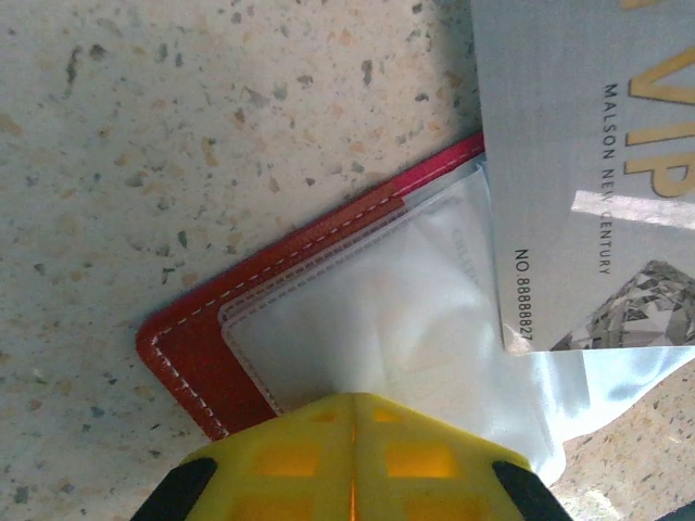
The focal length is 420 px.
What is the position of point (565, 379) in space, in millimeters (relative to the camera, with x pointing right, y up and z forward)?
(62, -34, 119)

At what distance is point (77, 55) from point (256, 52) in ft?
0.088

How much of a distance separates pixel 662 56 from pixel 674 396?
0.461 ft

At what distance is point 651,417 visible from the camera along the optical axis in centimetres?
15.7

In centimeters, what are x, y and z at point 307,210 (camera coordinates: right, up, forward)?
(-0.8, 1.0, 8.3)

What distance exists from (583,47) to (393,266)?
5.3 cm

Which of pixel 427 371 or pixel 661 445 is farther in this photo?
pixel 661 445

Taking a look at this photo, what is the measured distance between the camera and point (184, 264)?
0.078 meters

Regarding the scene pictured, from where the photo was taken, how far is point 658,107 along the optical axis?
76 millimetres

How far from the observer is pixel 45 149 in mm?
65

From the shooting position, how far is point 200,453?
66 mm

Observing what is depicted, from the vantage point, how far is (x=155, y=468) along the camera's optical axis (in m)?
0.088

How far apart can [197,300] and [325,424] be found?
3.3 cm

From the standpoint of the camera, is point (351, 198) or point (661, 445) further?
point (661, 445)

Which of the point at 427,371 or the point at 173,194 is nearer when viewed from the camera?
the point at 173,194

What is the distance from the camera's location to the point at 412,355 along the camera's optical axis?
9.6cm

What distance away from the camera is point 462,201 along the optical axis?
0.089 metres
